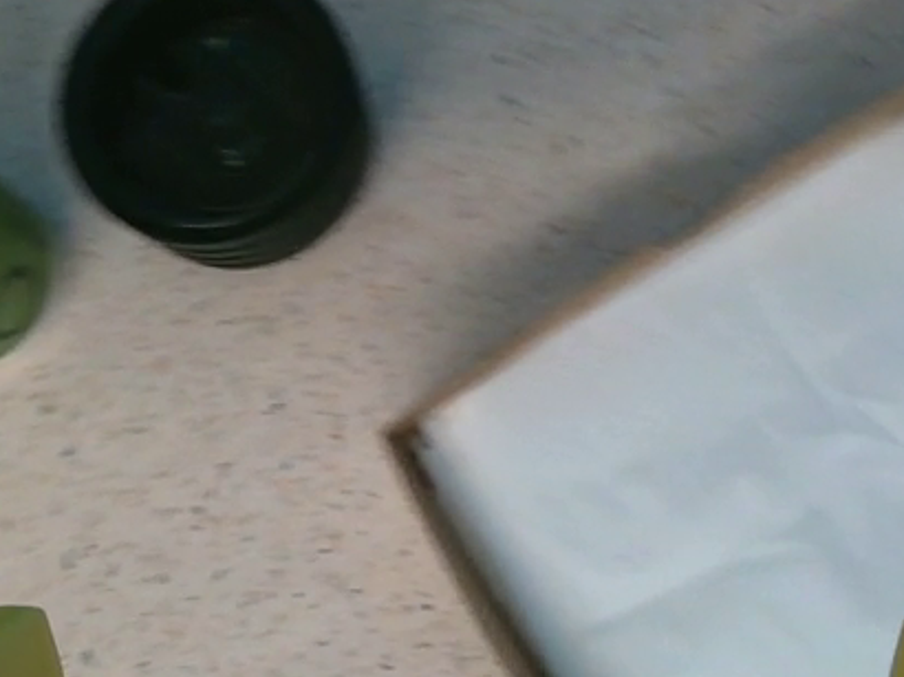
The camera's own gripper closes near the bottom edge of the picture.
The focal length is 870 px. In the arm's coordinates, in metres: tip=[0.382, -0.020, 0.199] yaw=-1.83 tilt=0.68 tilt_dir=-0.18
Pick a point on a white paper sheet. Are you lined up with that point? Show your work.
White paper sheet: pixel (876, 402)
Where the gripper would land if it went straight down: (507, 573)
Gap right in the picture ≈ 0.106 m
Gap up in the picture ≈ 0.046 m
Picture right, in the arm's axes = (cos(yaw), sin(yaw)) = (cos(-1.83), sin(-1.83)) = (-0.256, -0.967)
Picture up, in the arm's axes = (-sin(yaw), cos(yaw)) = (0.967, -0.256)
Move = gap right × picture right + gap up × picture up = 0.106 × (-0.256, -0.967) + 0.046 × (0.967, -0.256) = (0.017, -0.114) m
Target = tip + move = (0.382, -0.020) + (0.017, -0.114) = (0.399, -0.134) m
Length of the move = √(0.017² + (-0.114)²) = 0.115 m
Lined up (within 0.02 m)? 0.115 ≥ 0.02, so no
